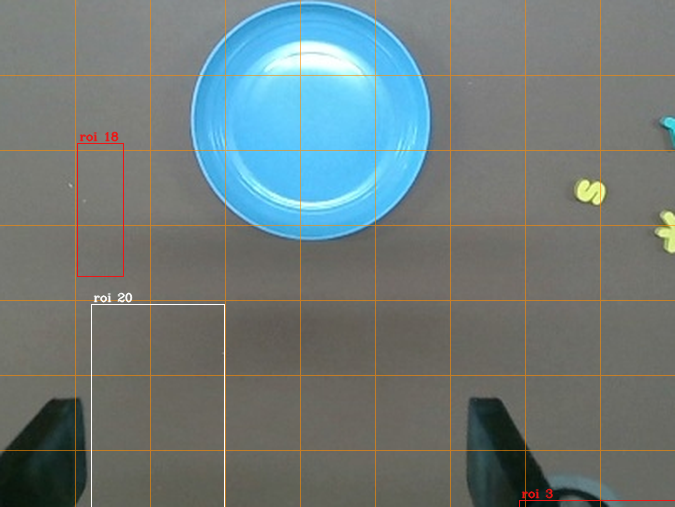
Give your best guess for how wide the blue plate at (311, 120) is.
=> 19.8 centimeters
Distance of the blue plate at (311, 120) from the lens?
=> 55.5 centimeters
